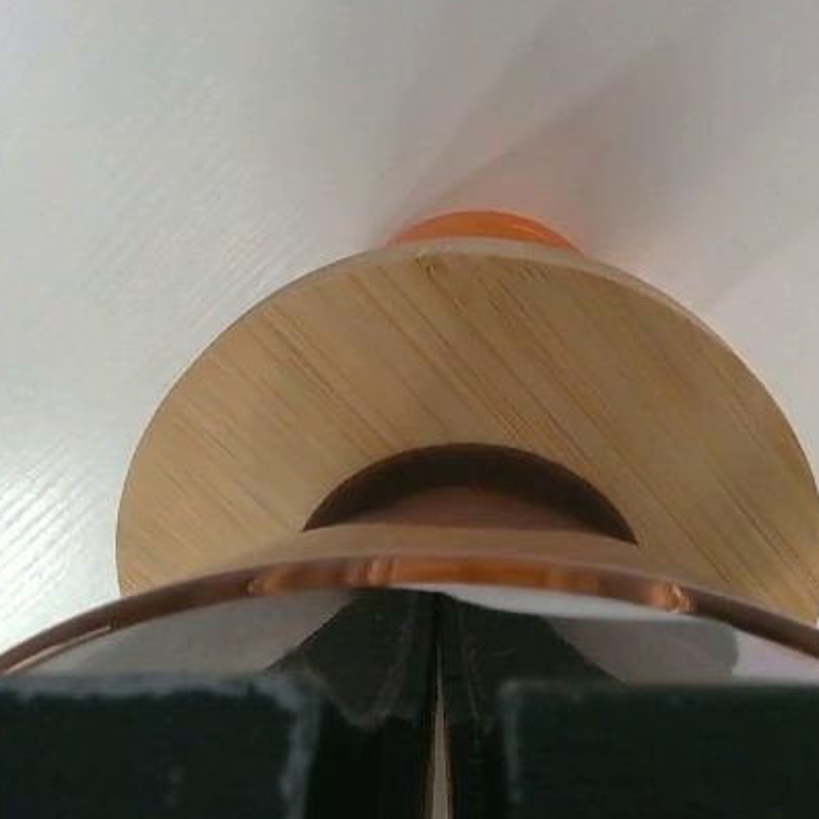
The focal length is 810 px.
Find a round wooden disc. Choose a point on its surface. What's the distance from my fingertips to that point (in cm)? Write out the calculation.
Where the fingertips would meet: at (437, 529), depth ≈ 14.9 cm
Round wooden disc: at (539, 349), depth ≈ 12.1 cm
Forward = object depth - fingertip depth = 12.1 - 14.9 = -2.8 cm
Right of the fingertips ≈ 1.5 cm
Down from the fingertips ≈ -3.0 cm
Straight-line distance = √(forward² + right² + down²) = √((-2.8)² + 1.5² + (-3.0)²) = 4.4 cm
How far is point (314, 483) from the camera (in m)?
0.132
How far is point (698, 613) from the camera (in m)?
0.099
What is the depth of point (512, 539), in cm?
11.1
